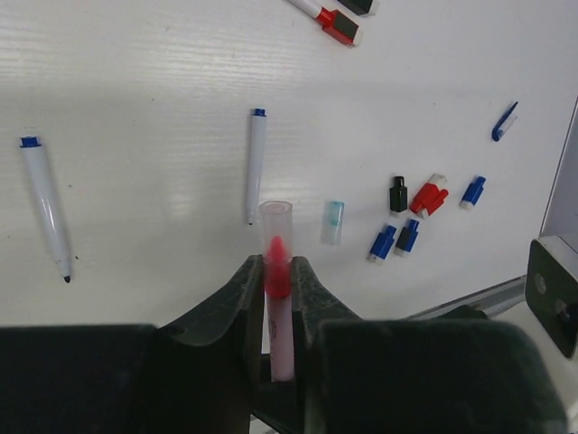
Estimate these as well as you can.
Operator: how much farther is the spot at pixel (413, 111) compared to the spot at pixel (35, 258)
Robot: ~0.119 m
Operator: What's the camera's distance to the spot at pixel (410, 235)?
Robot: ~0.360 m
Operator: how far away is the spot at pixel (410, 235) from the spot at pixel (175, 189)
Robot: ~0.237 m
